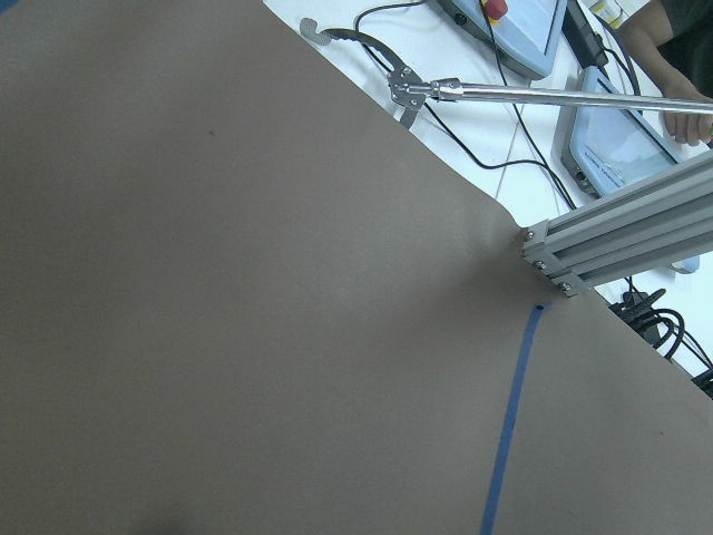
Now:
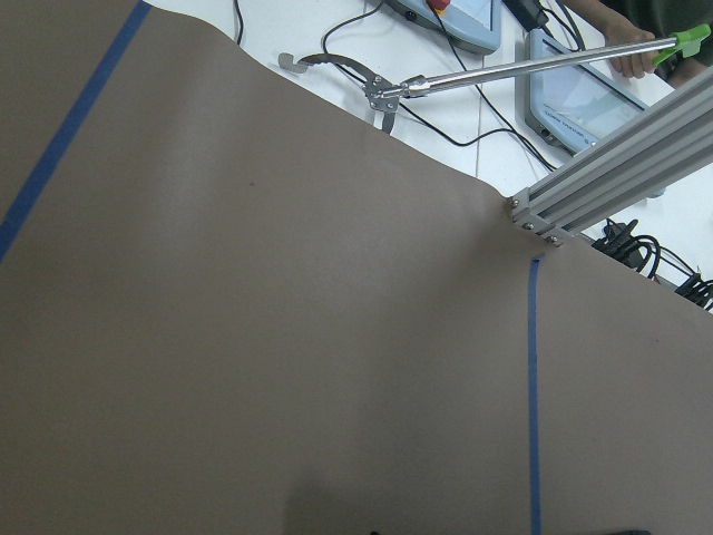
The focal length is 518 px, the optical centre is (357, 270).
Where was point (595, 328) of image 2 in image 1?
[592, 401]
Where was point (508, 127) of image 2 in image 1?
[541, 161]
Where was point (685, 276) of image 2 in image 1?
[704, 367]
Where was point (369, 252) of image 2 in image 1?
[339, 249]
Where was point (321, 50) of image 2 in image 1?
[351, 27]
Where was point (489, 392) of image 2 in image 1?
[447, 452]
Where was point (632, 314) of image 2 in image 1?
[638, 395]
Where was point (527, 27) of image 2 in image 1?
[584, 63]
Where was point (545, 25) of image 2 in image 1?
[603, 66]
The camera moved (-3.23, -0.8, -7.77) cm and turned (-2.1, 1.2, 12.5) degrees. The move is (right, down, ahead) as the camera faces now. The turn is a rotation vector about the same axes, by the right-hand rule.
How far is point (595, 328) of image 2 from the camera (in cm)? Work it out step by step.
Same point in image 1: (592, 401)
Lens distortion: small
Without the rotation = (592, 401) rotated by (2.1, -1.2, -12.5) degrees = (598, 328)
Disparity in x = 598 - 595 = 3 px, too small to triangulate
Depth ~ 52.0 cm
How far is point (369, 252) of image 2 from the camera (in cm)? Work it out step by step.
Same point in image 1: (339, 249)
Lens distortion: small
Without the rotation = (339, 249) rotated by (2.1, -1.2, -12.5) degrees = (322, 236)
Disparity in x = 322 - 369 = -47 px
Pixels from centre = 322 - 357 = -35 px
Depth = (focal length * move right - pixels from centre * move ahead) / disparity = (518 * (-3.23) - (-35) * (-7.77)) / (-47) = (-1673.14 - 271.95) / (-47) = -1945.09 / (-47) = 41.4 cm
